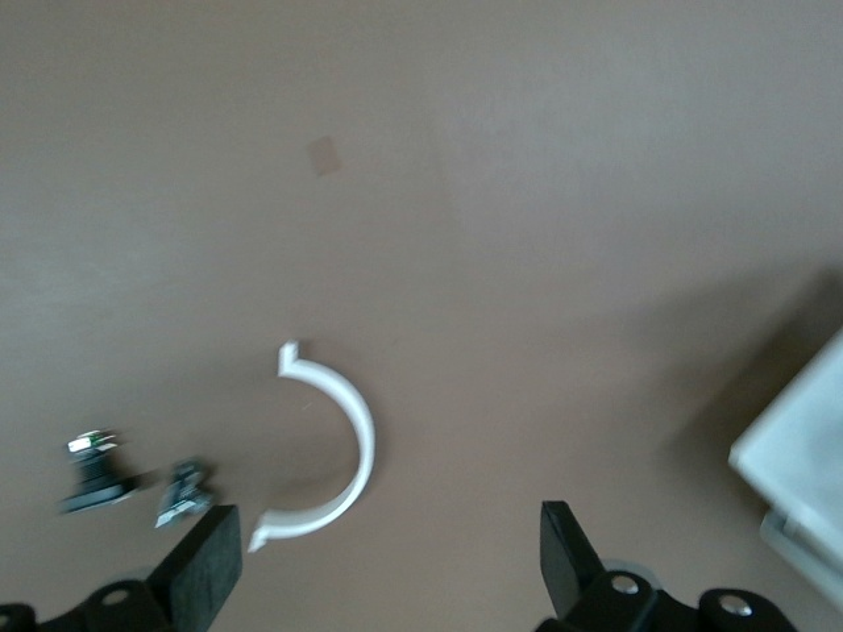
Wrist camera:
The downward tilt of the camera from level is 82 degrees.
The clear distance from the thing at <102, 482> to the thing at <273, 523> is 111 mm.
